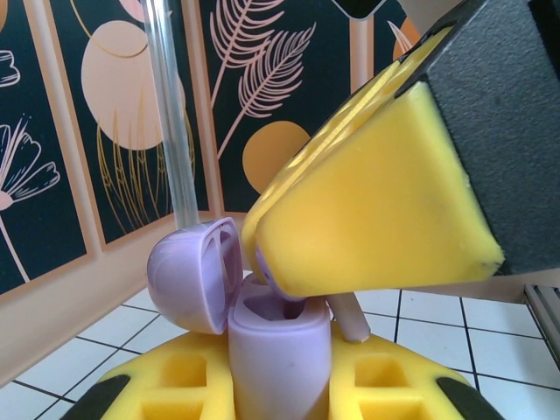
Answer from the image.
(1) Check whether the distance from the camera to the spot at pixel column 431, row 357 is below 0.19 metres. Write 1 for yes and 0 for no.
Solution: 0
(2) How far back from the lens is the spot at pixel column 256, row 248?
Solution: around 0.072 metres
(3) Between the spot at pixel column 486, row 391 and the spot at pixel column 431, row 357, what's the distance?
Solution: around 0.073 metres
